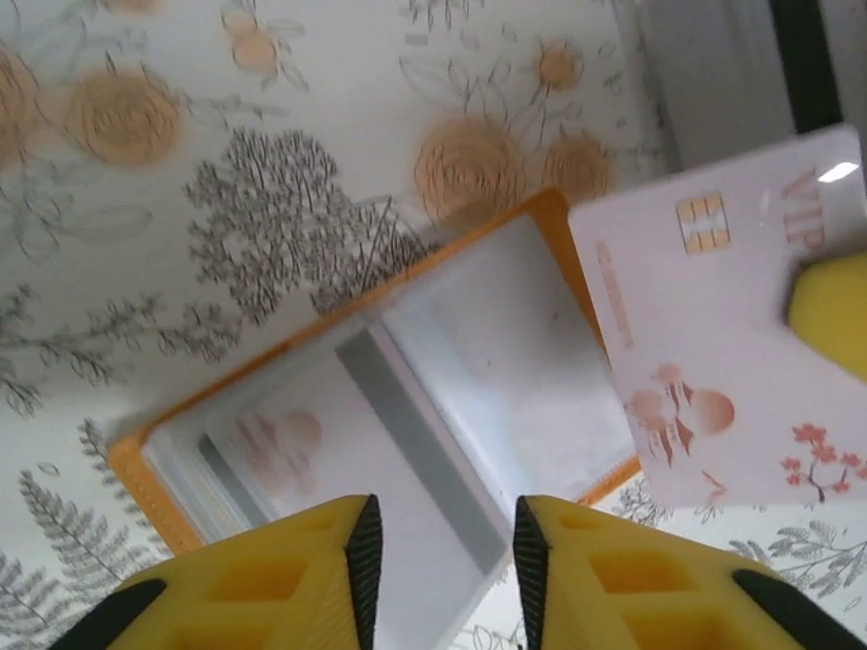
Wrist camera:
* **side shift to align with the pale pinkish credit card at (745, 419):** right 3 in
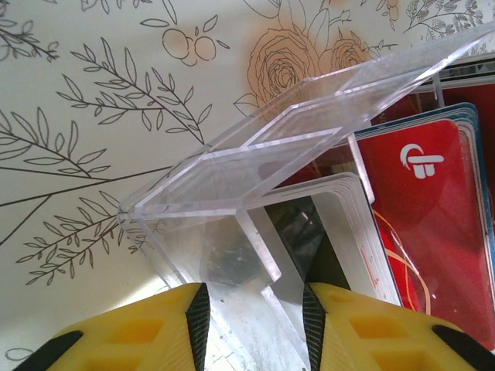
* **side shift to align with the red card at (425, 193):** right 2 in
